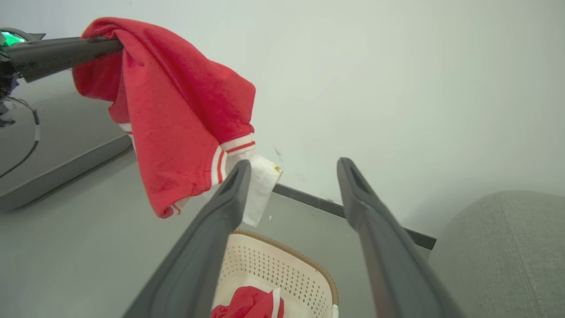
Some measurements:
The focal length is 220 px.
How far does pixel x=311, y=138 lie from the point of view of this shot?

around 587 mm

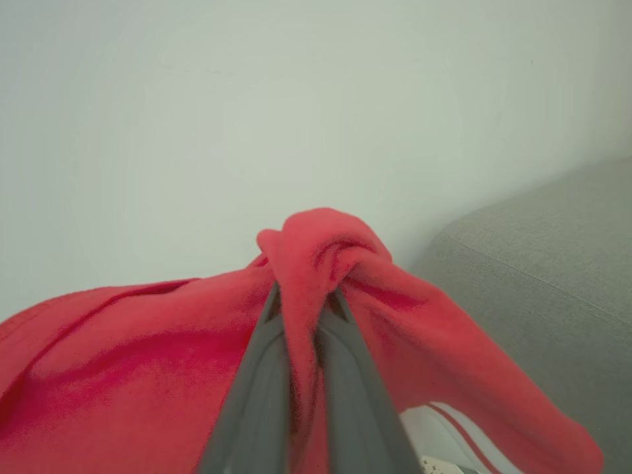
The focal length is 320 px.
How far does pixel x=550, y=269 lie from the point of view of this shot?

around 446 mm

